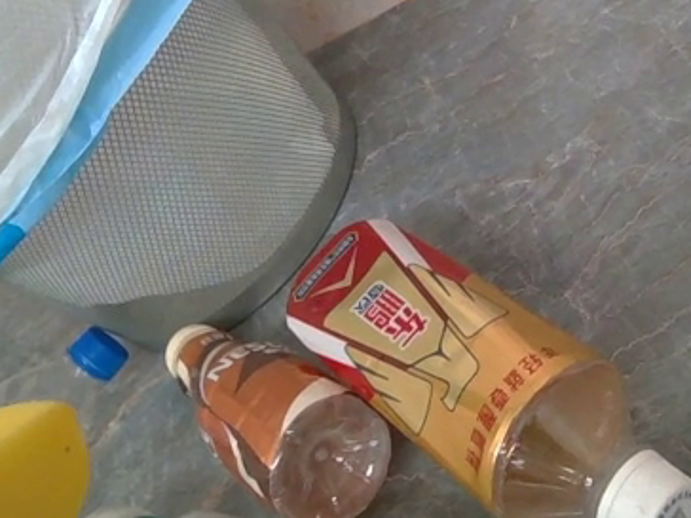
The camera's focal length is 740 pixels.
Q1. When the blue cap @ (97, 353) is the comparison point, does the tan-labelled bottle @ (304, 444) sit farther from the camera or closer to it?
A1. closer

Q2. Is a gripper opening of 8.3 cm wide enough to fit around the tan-labelled bottle? Write 1 for yes and 0 for no.
A2. 1

Q3. To end up at the tan-labelled bottle, should the blue cap @ (97, 353) be nudged left or right?
A3. right

